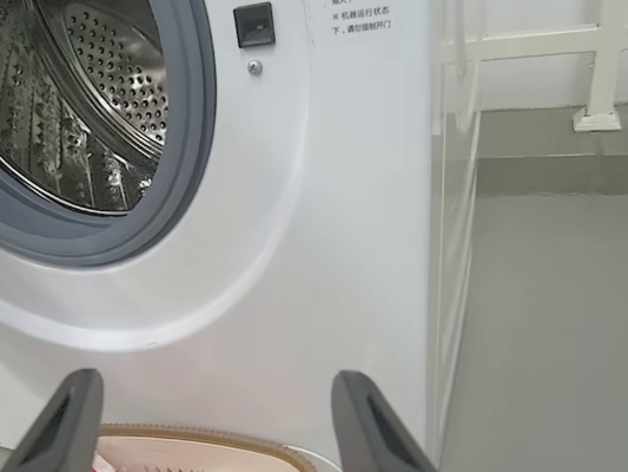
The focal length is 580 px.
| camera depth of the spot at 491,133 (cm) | 130.5 |
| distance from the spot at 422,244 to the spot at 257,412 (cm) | 22.0 |
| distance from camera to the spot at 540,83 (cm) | 135.7 |
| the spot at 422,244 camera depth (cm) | 38.6 |
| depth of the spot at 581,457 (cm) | 66.3 |
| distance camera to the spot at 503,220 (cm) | 115.6 |
